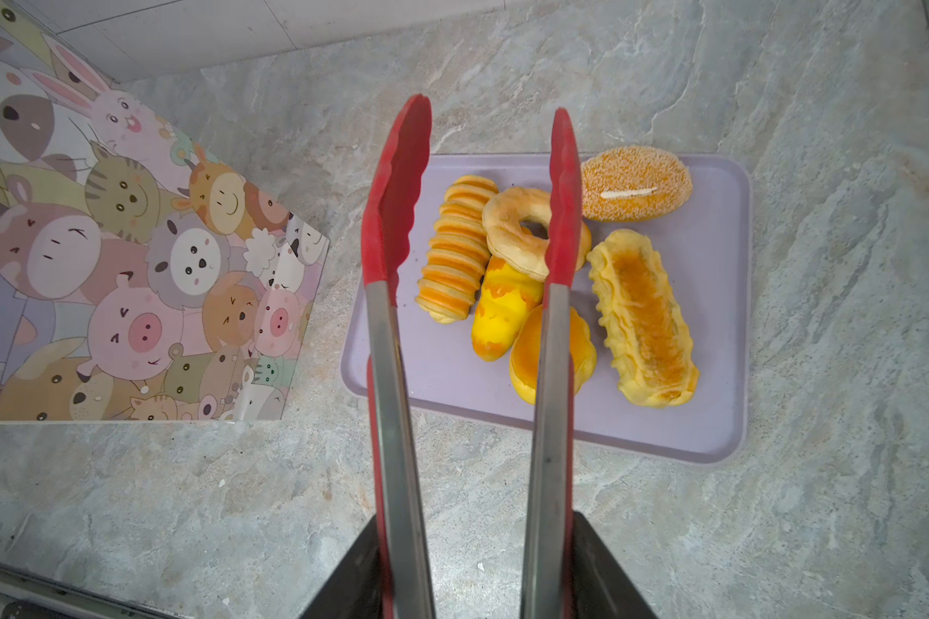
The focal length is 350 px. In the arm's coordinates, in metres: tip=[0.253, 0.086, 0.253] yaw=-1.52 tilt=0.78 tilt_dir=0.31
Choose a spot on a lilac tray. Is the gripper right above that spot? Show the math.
Lilac tray: pixel (702, 237)
Spot straight below the gripper: (536, 470)
Offset right in the picture ~ 0.165 m
Offset up in the picture ~ 0.194 m
Picture right, in the arm's axes = (cos(yaw), sin(yaw)) = (cos(-1.52), sin(-1.52)) = (0.051, -0.999)
Picture up, in the arm's axes = (-sin(yaw), cos(yaw)) = (0.999, 0.051)
Move = offset right * picture right + offset up * picture up = 0.165 * (0.051, -0.999) + 0.194 * (0.999, 0.051) = (0.202, -0.155) m
New position = tip + move = (0.253, 0.086) + (0.202, -0.155) = (0.455, -0.069) m
Distance to move = sqrt(0.202**2 + (-0.155)**2) = 0.255 m
Lined up (within 0.02 m)? 0.255 >= 0.02, so no
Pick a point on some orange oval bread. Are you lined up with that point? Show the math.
Orange oval bread: pixel (650, 343)
Spot straight below the gripper: (536, 470)
Offset right in the picture ~ 0.098 m
Offset up in the picture ~ 0.092 m
Picture right, in the arm's axes = (cos(yaw), sin(yaw)) = (cos(-1.52), sin(-1.52)) = (0.051, -0.999)
Picture up, in the arm's axes = (-sin(yaw), cos(yaw)) = (0.999, 0.051)
Move = offset right * picture right + offset up * picture up = 0.098 * (0.051, -0.999) + 0.092 * (0.999, 0.051) = (0.097, -0.093) m
New position = tip + move = (0.253, 0.086) + (0.097, -0.093) = (0.350, -0.007) m
Distance to move = sqrt(0.097**2 + (-0.093)**2) = 0.134 m
Lined up (within 0.02 m)? 0.134 >= 0.02, so no
